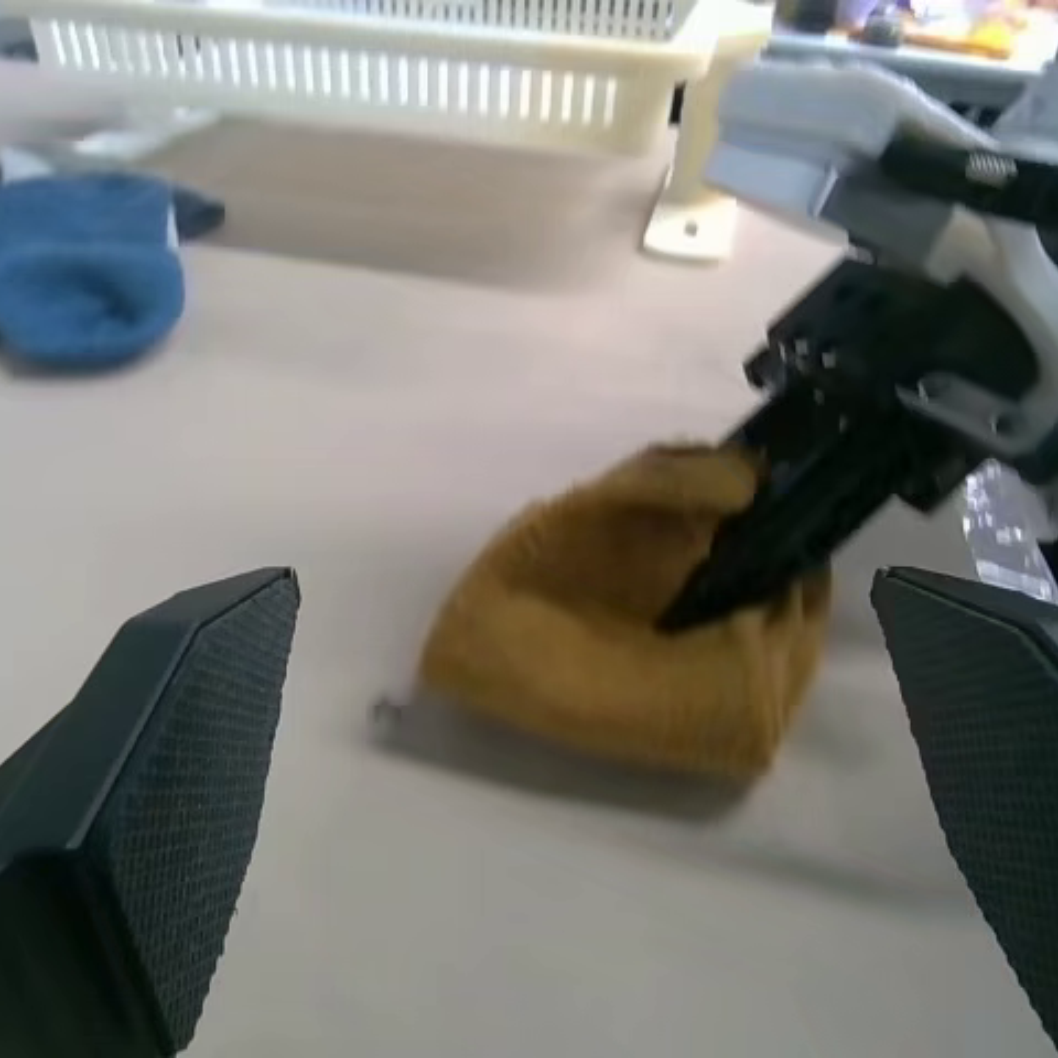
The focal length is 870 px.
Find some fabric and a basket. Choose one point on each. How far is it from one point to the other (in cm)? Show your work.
Fabric: at (543, 644), depth: about 19.1 cm
Basket: at (503, 71), depth: about 35.6 cm
Gap across the image: about 21.6 cm
Depth gap = 35.6 - 19.1 = 16.5 cm
Distance = sqrt(gap across the image^2 + depth gap^2) = sqrt(21.6^2 + 16.5^2) = 27.2 cm
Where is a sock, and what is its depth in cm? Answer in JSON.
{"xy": [78, 276], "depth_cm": 33.3}
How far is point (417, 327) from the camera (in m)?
0.358
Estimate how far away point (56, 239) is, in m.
0.345
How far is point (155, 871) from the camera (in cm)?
6.4
